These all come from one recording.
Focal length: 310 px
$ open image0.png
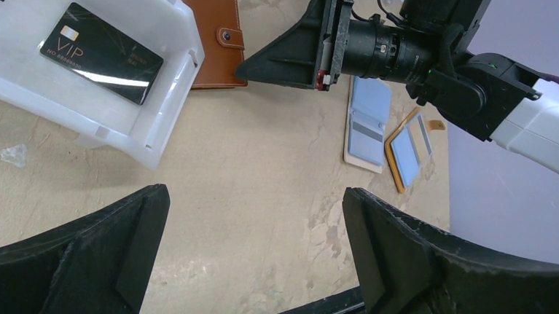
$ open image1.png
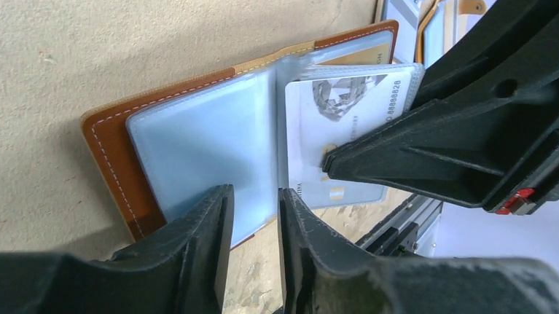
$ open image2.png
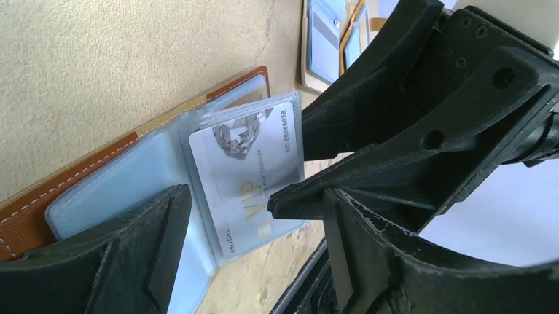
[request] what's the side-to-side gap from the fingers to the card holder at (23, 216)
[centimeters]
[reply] left: 6.8
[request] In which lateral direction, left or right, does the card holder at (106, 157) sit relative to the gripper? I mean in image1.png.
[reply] left
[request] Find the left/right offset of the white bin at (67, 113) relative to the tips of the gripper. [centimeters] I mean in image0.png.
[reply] left: 12.8
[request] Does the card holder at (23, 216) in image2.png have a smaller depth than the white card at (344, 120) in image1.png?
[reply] Yes.
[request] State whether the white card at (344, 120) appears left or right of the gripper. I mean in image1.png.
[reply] right
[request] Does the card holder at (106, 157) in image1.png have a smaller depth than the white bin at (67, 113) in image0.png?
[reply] Yes.
